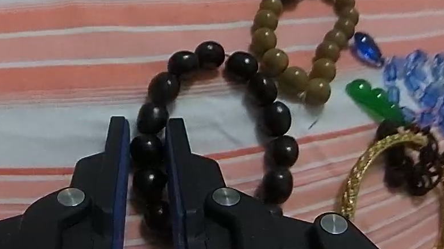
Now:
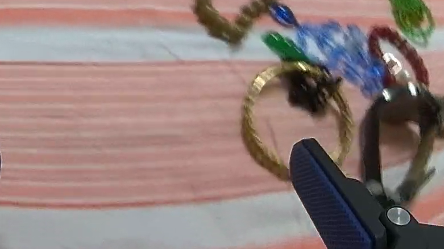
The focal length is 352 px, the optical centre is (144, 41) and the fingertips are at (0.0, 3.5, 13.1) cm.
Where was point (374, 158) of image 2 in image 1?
out of view
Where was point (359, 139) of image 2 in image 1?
out of view
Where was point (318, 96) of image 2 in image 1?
[423, 175]
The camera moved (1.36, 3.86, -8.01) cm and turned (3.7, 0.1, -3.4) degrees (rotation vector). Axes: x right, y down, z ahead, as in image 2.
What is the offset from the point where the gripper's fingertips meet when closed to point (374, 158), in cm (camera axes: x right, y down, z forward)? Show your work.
Same point in image 1: out of view, so can't triangulate
Depth: about 15.1 cm
Right of the camera: about 12.4 cm
Down from the camera: about 6.3 cm
From the fingertips = (right, down, depth) - fingertips = (12.4, 6.3, 15.1) - (0.0, 3.5, 13.1) = (12.4, 2.8, 2.0) cm
Between the fingers? no
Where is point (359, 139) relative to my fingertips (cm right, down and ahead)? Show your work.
Same point in image 1: out of view, so can't triangulate
Depth: about 17.2 cm
Right of the camera: about 12.5 cm
Down from the camera: about 5.7 cm
From the fingertips = (right, down, depth) - fingertips = (12.5, 5.7, 17.2) - (0.0, 3.5, 13.1) = (12.5, 2.2, 4.1) cm
Between the fingers? no
